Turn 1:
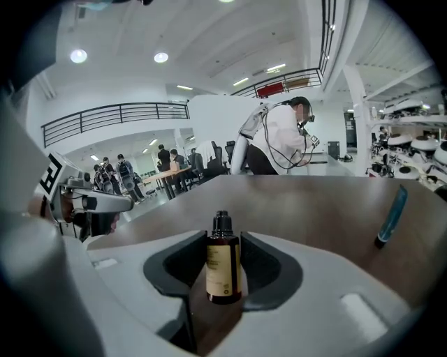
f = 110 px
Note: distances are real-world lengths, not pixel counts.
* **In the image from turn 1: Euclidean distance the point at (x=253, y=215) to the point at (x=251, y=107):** 3.65m
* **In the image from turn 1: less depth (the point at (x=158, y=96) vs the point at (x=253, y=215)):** the point at (x=253, y=215)
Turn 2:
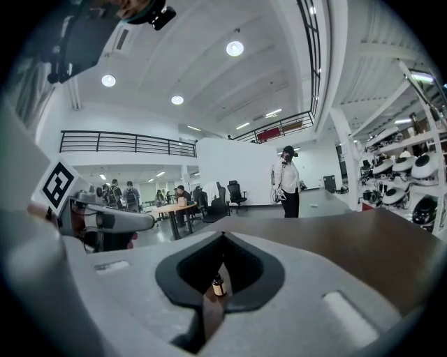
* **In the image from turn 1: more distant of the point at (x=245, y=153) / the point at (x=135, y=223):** the point at (x=245, y=153)
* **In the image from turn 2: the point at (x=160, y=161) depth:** 4.00m
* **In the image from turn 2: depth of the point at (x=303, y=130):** 3.75m
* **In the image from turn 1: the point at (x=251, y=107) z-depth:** 2.90m
